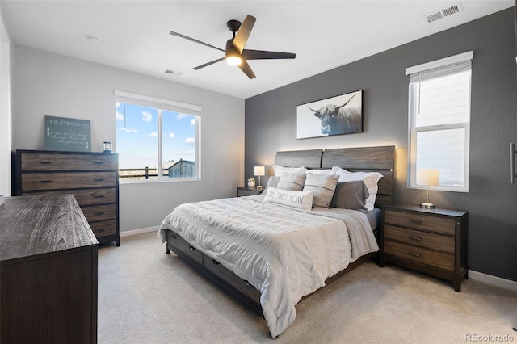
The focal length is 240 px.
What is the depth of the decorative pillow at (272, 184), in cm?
401.2
